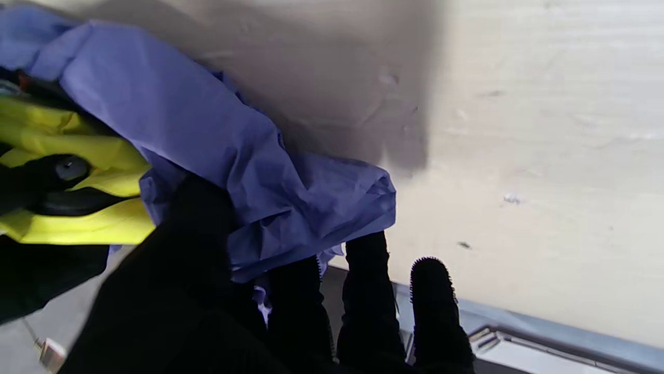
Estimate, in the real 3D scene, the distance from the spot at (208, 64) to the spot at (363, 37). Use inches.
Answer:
3.3 inches
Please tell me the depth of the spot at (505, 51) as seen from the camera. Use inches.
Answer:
3.5 inches
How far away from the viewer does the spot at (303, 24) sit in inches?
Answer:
4.1 inches
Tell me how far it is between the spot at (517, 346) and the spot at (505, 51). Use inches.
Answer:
20.3 inches
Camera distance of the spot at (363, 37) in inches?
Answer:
4.0 inches
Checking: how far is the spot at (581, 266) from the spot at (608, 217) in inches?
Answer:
3.5 inches
